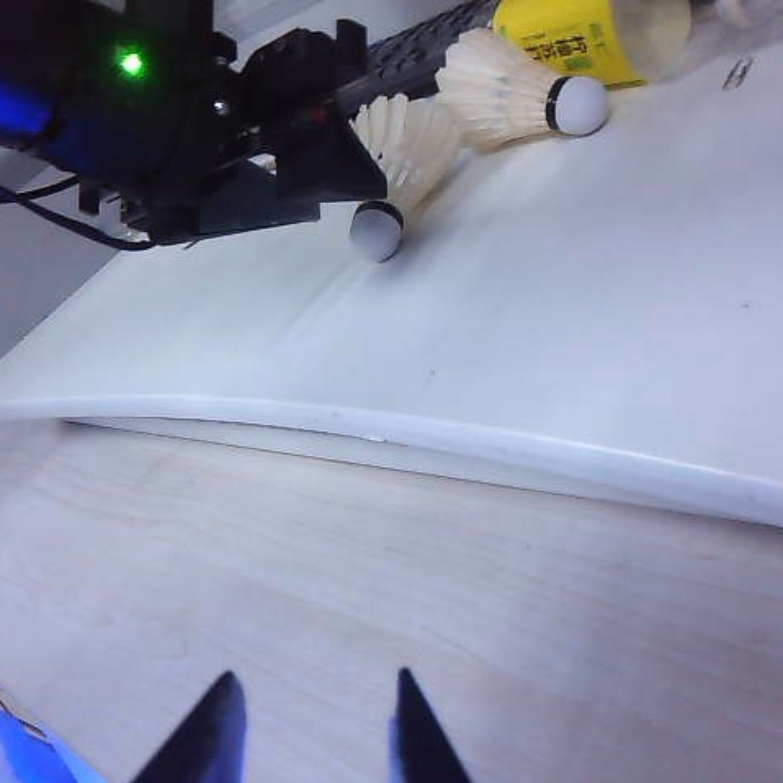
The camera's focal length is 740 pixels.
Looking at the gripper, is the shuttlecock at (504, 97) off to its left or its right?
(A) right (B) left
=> (A) right
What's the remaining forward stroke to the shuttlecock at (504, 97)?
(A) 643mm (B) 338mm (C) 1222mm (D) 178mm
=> (B) 338mm
